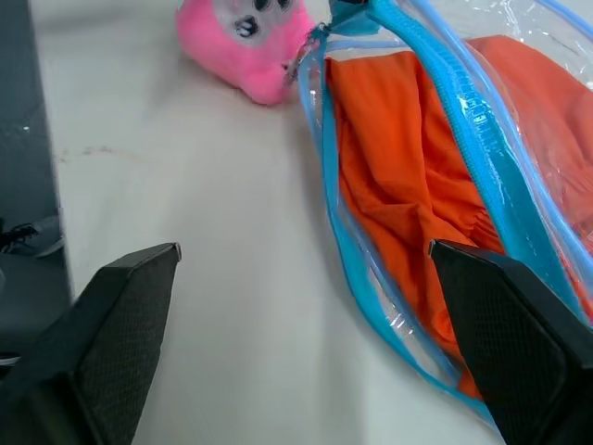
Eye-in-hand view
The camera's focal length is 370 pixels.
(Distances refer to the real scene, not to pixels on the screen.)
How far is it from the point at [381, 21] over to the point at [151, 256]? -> 12.2 centimetres
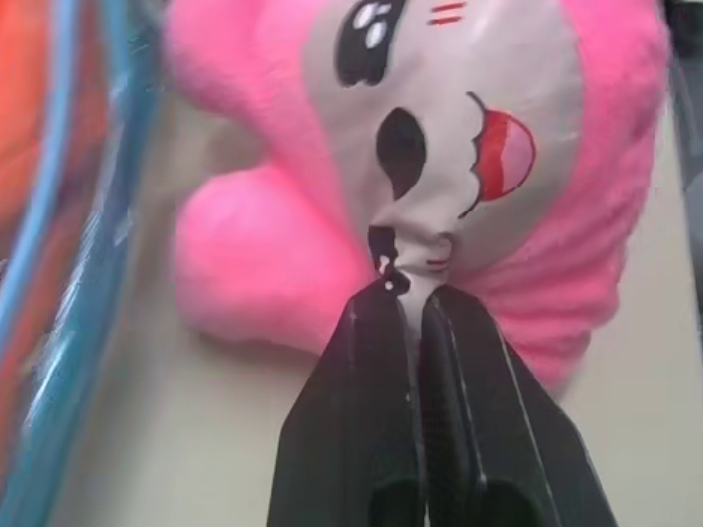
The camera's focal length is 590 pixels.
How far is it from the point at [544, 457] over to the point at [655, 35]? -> 7.1 centimetres
